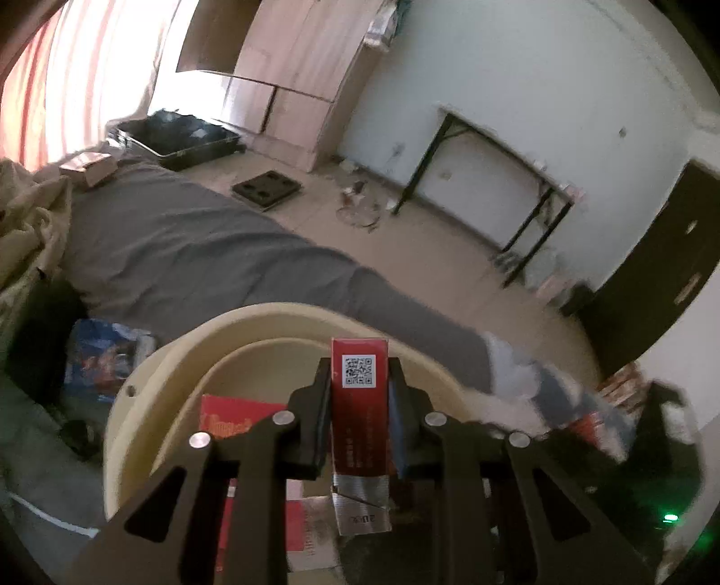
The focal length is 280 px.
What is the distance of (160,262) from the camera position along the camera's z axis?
0.726ft

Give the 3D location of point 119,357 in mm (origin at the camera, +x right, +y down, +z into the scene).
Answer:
(-169, 40, 145)

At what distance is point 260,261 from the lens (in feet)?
0.888

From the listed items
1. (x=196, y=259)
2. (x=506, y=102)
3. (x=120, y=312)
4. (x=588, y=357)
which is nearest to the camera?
(x=120, y=312)

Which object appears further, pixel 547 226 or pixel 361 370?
pixel 547 226

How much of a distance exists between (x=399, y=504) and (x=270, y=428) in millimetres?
144

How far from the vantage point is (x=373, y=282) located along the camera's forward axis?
318 mm

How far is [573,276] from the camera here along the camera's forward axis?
199.5cm

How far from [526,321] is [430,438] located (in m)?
1.855

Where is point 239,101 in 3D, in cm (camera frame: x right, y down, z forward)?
(-79.4, -135.5, 142.9)

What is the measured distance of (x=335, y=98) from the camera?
1.337 metres

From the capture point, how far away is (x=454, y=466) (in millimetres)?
62

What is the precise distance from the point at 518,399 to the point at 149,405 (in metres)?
0.360

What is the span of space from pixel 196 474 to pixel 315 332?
158 millimetres

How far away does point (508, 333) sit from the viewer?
1.401 metres

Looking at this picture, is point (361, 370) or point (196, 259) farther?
point (196, 259)

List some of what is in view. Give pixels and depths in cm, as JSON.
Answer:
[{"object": "red carton", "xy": [361, 414], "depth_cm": 10.7}]

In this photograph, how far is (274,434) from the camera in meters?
0.074
